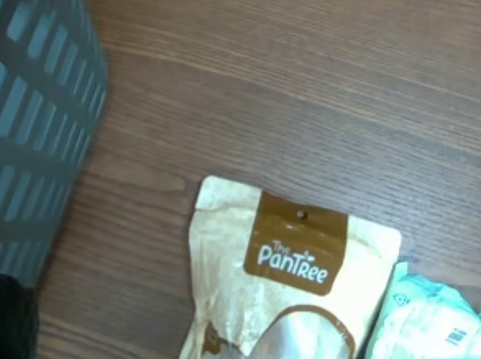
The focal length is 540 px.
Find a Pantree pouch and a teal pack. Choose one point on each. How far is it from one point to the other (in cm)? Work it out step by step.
Pantree pouch: pixel (293, 259), depth ≈ 36.8 cm
Teal pack: pixel (432, 336), depth ≈ 37.3 cm
Offset in the image plane ≈ 11.3 cm
Depth offset = 37.3 − 36.8 = 0.5 cm
Straight-line distance = √(offset in the image plane² + depth offset²) = √(11.3² + 0.5²) = 11.3 cm
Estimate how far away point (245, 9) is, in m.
0.44
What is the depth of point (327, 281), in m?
0.37
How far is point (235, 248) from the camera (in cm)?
36.7
